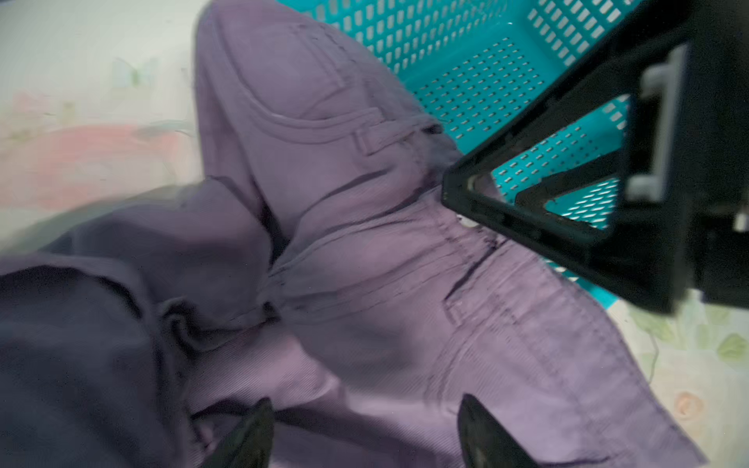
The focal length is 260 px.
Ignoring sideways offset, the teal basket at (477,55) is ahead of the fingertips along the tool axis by 29 centimetres.
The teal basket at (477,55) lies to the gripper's right.
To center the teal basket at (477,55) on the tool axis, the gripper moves 13 centimetres right and 14 centimetres up.
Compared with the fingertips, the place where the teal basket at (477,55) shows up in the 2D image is higher.
